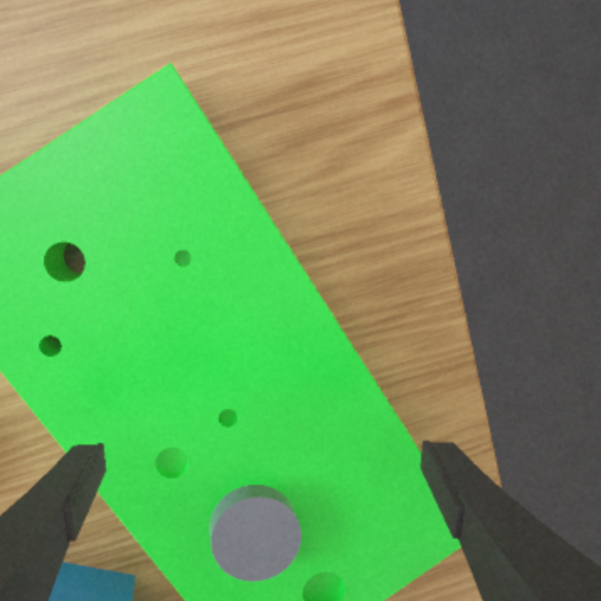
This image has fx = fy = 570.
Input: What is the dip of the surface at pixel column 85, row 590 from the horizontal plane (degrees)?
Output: Approx. 90°.
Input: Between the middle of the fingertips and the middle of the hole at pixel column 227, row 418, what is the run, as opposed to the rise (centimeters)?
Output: Approx. 0.7 cm.
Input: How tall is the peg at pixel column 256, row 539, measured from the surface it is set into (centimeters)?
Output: Approx. 0.9 cm.
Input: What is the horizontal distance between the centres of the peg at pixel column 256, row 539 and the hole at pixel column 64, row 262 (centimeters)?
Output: Approx. 10.5 cm.
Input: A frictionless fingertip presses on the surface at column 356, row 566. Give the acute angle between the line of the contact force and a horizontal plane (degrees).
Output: Approx. 90°.
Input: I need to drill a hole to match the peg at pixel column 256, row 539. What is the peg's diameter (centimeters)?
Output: Approx. 2.9 cm.
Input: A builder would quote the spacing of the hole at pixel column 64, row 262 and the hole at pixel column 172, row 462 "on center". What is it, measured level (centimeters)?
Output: Approx. 7.2 cm.
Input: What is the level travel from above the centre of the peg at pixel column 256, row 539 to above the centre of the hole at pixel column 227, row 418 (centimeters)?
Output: Approx. 3.9 cm.
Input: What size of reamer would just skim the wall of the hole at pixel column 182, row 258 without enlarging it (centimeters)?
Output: Approx. 0.5 cm.
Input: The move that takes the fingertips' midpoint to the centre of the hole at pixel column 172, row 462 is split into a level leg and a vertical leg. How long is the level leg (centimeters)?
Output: Approx. 2.9 cm.
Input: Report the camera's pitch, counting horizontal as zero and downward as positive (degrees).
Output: Approx. 76°.
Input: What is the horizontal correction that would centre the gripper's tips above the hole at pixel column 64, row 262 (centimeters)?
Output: Approx. 7.5 cm.
